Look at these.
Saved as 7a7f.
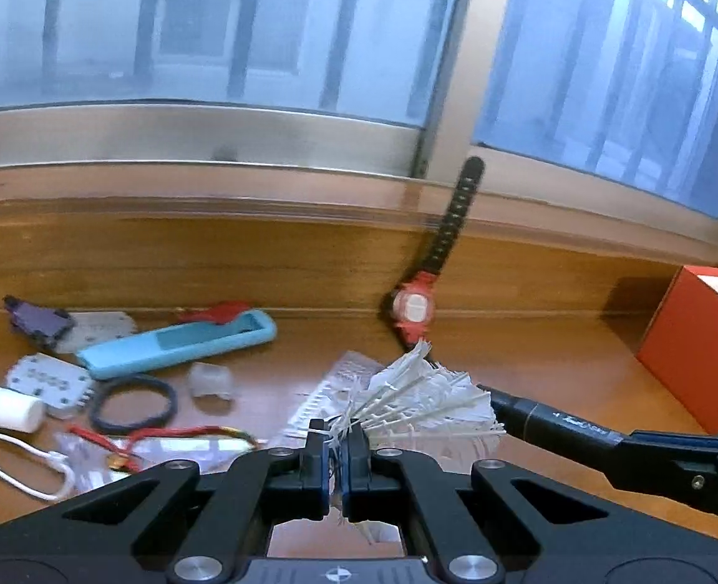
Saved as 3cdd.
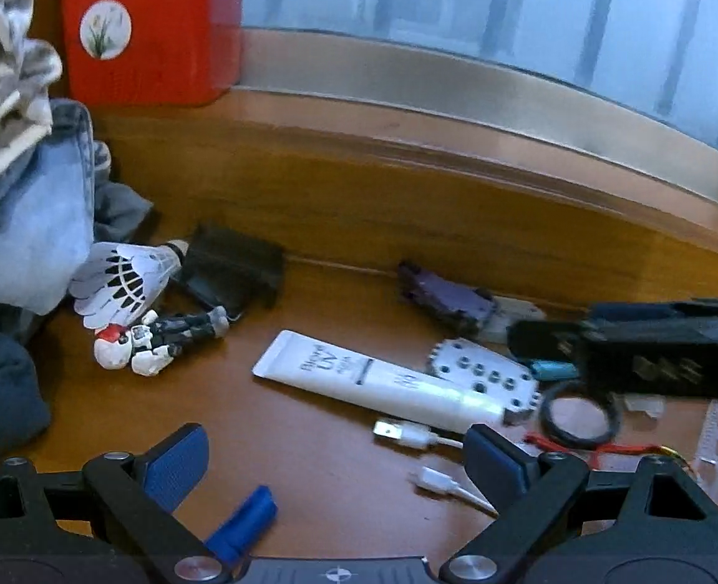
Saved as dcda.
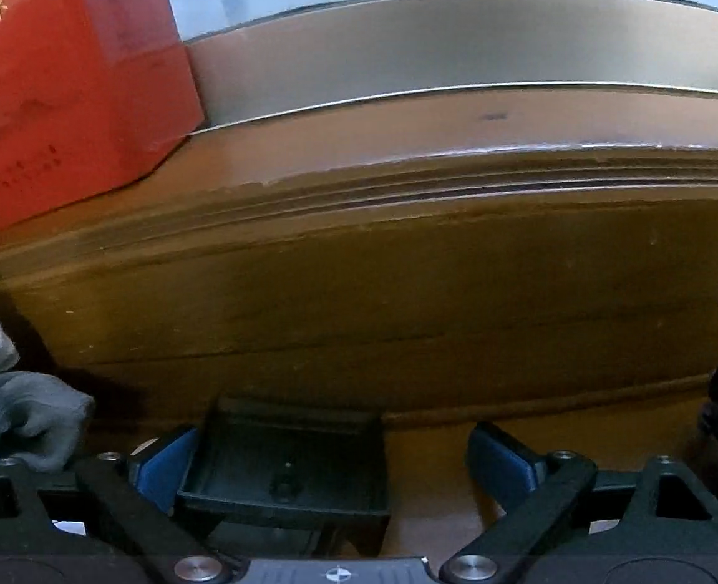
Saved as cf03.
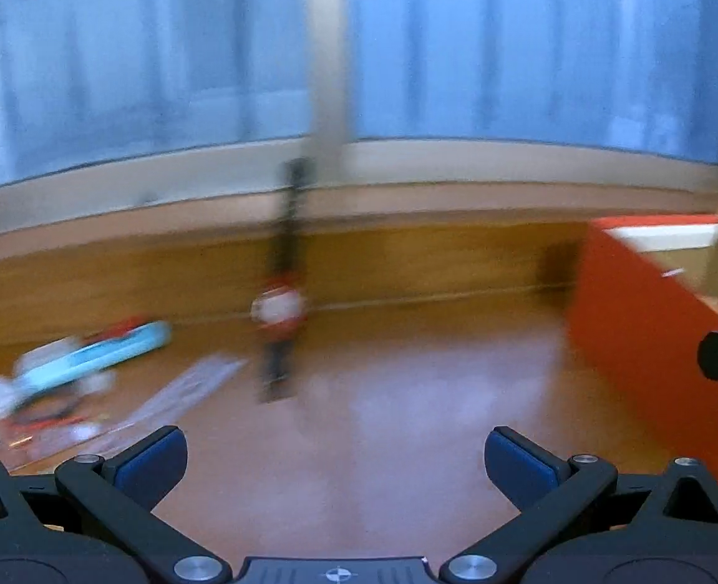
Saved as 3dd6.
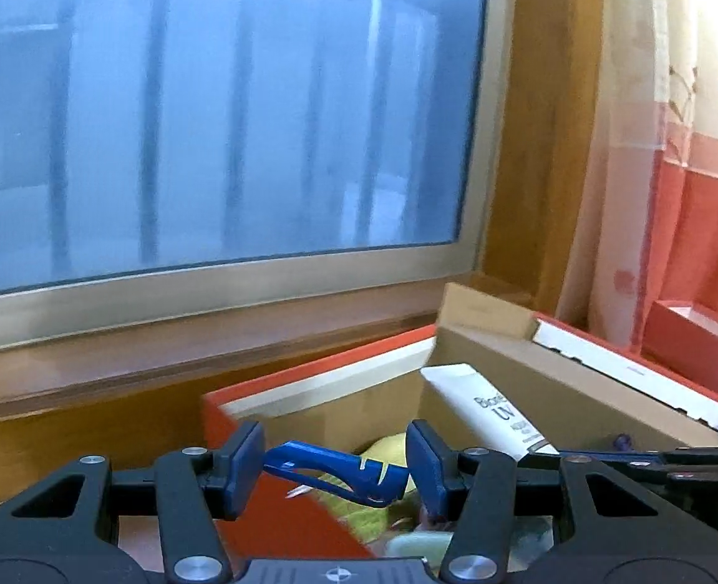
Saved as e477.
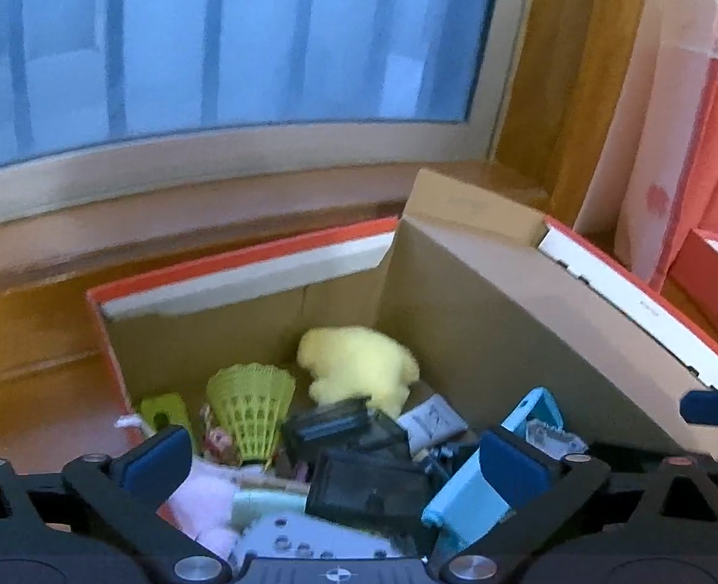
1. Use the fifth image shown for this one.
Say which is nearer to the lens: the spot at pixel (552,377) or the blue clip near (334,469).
The blue clip near (334,469)
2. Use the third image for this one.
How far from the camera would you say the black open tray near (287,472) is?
12.9 cm
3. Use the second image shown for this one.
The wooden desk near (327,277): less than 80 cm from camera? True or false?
True
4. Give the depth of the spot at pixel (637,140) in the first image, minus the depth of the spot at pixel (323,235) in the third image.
43.7 cm
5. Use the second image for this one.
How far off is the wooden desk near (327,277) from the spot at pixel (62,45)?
27.9 cm
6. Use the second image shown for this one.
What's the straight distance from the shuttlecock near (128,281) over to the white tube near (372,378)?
14.1 cm
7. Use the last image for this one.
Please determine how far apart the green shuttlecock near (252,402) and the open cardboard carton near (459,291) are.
16.8 cm
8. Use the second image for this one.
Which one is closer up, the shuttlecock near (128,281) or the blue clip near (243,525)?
The blue clip
